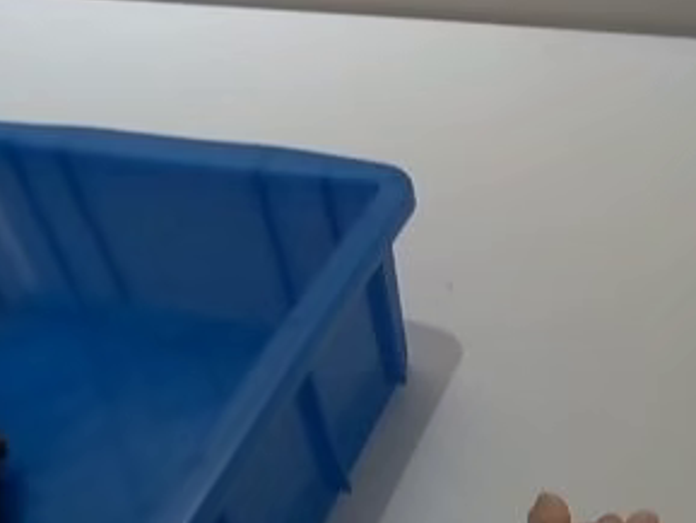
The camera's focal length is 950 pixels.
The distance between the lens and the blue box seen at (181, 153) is 31.7 cm.
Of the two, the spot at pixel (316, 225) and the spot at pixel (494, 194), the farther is the spot at pixel (494, 194).
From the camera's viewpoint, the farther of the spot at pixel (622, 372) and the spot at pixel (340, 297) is the spot at pixel (622, 372).
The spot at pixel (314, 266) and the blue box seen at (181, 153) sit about 5.5 cm from each other.
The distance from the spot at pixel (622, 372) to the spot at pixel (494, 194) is 11.1 cm.
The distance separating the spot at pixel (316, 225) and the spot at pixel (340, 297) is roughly 6.0 cm.
